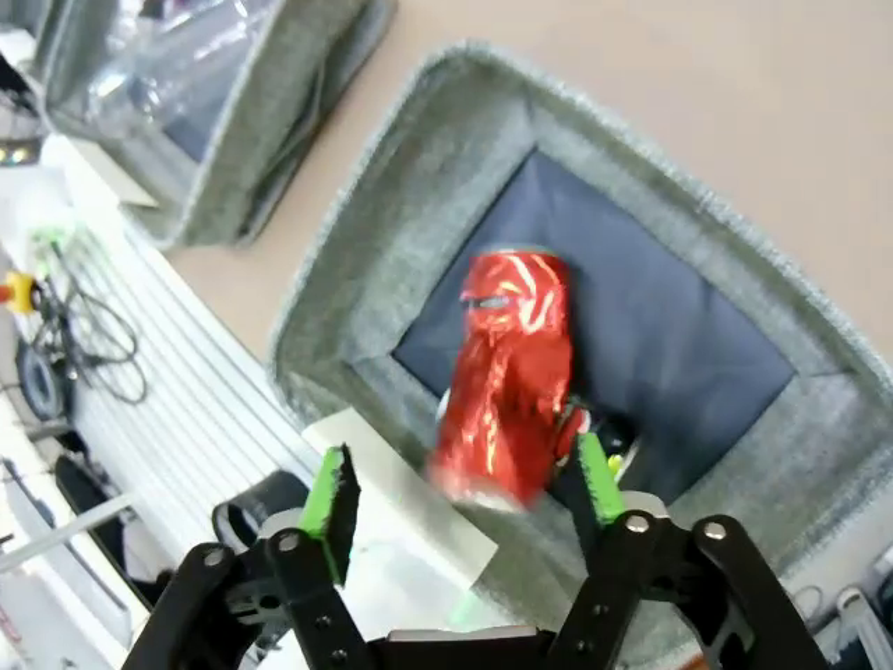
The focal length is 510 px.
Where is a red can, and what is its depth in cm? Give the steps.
Position in the image: (505, 376)
Opposite edges: (498, 498), (542, 252)
Size in pixels = √((542 − 498)² + (498 − 252)²) = 250 px
Real size ≈ 12.2 cm
Distance from the camera = focal length × real size / size in pixels = 510 × 12.2 / 250 = 24.9 cm
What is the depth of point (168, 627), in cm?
7.4
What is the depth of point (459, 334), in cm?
32.0
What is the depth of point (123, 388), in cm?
67.6
